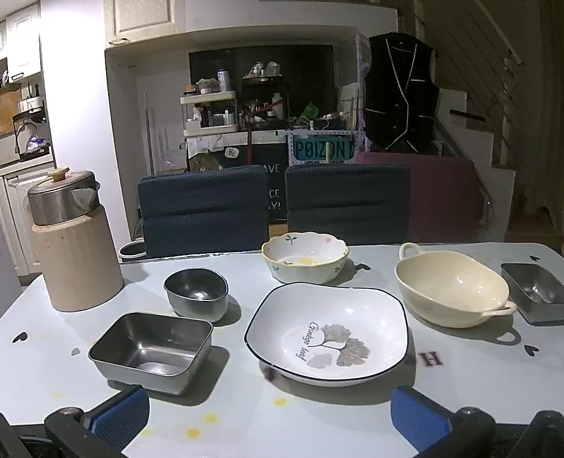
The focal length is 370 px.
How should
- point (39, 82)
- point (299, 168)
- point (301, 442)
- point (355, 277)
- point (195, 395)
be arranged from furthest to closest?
point (39, 82) → point (299, 168) → point (355, 277) → point (195, 395) → point (301, 442)

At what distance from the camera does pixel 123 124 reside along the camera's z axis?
2.055m

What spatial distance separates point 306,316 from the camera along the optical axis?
1.580 ft

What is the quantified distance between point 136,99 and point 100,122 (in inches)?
16.25

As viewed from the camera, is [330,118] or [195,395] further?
[330,118]

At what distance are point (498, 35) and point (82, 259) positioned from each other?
2609 mm

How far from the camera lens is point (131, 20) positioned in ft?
5.601

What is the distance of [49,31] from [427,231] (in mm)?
2557

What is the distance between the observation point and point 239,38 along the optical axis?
79.37 inches

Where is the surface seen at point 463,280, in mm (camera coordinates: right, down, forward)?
(289, 72, 531)

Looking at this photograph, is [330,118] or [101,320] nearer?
[101,320]

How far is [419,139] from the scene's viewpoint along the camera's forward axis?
199.8 cm

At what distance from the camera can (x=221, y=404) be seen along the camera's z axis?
0.344m

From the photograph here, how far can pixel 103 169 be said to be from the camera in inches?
78.32

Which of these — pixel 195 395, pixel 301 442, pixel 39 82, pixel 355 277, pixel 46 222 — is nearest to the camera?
pixel 301 442

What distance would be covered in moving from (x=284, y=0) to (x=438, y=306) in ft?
6.177

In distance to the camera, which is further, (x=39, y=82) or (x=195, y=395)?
(x=39, y=82)

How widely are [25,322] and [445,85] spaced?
2.293 metres

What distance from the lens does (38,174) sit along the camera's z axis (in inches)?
77.46

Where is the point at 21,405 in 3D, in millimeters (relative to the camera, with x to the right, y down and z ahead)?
(-317, 196, 320)

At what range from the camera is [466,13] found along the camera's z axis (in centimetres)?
184.0

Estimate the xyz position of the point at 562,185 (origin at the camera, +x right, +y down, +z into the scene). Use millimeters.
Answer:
(2206, -467, 2270)

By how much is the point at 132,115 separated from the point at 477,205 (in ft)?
7.462
